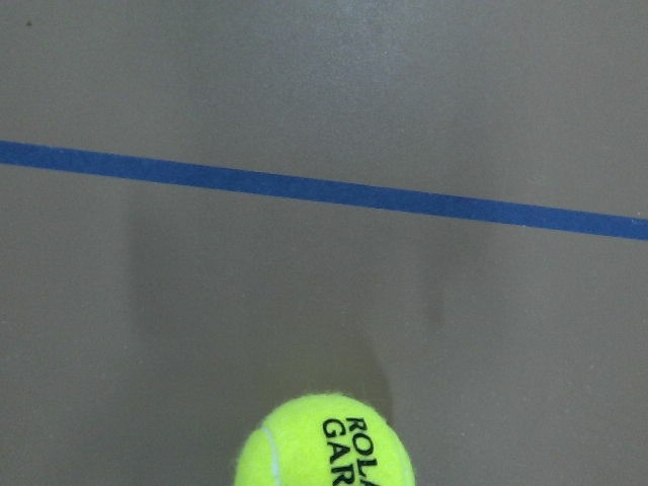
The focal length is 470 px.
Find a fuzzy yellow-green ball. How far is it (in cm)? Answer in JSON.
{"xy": [320, 439], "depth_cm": 16.0}
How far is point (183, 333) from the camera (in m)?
0.208
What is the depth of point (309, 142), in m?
0.210
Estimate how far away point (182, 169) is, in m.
0.206
